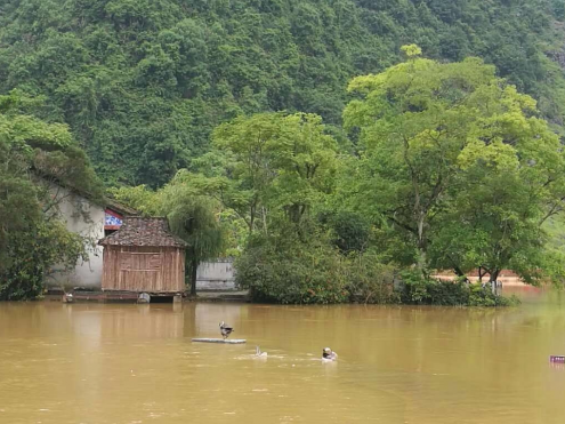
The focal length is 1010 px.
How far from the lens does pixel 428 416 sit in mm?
14808

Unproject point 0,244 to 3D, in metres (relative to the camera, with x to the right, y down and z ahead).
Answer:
(-9.03, 1.02, 32.41)

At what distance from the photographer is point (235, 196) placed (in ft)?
120

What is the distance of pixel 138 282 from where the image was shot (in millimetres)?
34414

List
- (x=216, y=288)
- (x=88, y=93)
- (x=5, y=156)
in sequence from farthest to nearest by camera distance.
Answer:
(x=88, y=93), (x=216, y=288), (x=5, y=156)

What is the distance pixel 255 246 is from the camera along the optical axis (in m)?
35.5

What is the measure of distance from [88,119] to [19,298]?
122 ft

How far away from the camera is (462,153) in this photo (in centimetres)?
3436

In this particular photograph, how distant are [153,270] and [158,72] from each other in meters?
41.6

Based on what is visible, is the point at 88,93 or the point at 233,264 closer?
the point at 233,264

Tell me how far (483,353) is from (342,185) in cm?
1597

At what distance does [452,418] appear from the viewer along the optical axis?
14.6 meters

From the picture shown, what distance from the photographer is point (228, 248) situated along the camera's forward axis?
3781 centimetres

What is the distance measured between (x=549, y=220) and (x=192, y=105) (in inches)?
1038

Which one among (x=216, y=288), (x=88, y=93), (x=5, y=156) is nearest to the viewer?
(x=5, y=156)

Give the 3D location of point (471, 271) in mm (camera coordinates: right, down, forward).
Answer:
(7519, 2354, 40230)

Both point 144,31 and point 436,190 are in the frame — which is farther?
point 144,31

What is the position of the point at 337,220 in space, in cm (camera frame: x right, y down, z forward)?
(194, 28, 3586)

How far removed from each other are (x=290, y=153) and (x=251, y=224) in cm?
328

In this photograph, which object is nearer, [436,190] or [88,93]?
[436,190]

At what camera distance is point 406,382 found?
18.0 m

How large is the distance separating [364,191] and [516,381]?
18739mm

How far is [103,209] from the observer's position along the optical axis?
36.1 metres
